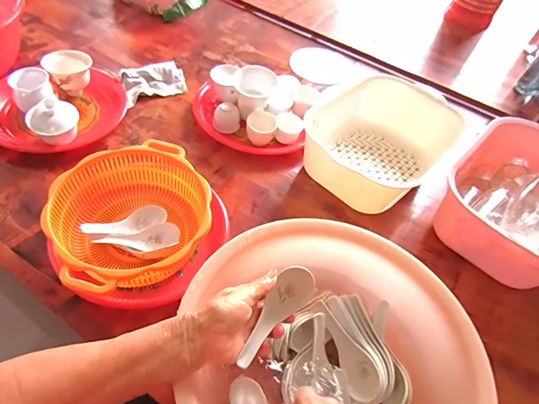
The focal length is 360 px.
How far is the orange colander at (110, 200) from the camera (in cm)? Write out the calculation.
Edge pixels: (40, 216), (211, 216)
True size parallel to the image plane: about 25.0 cm
Apparent size = 211 - 40 = 171 px
Depth = focal length * true size / apparent size = 360 * 25.0 / 171 = 52.6 cm
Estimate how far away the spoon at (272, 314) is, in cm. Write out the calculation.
Edge pixels: (314, 278), (235, 362)
True size parallel to the image plane: about 12.7 cm
Apparent size = sqrt((314 - 235)^2 + (362 - 278)^2) = 115 px
Depth = focal length * true size / apparent size = 360 * 12.7 / 115 = 39.8 cm
